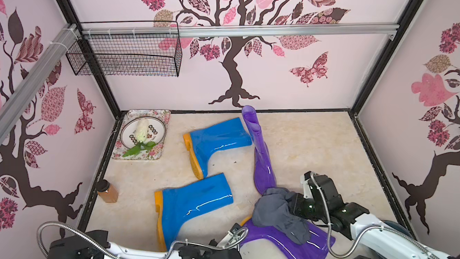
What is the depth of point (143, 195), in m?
0.952
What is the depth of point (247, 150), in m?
1.082
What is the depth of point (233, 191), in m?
0.958
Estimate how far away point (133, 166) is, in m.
1.039
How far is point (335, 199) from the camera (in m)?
0.666
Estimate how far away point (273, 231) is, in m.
0.811
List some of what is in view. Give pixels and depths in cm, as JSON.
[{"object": "patterned plate", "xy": [156, 131], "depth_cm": 114.2}, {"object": "brown bottle black cap", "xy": [108, 193], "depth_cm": 87.6}, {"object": "white flower with leaves", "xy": [141, 126], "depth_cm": 110.8}, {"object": "floral tray", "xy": [121, 149], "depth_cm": 108.6}]
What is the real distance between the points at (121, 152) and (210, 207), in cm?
46.9
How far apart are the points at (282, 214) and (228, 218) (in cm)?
20.2
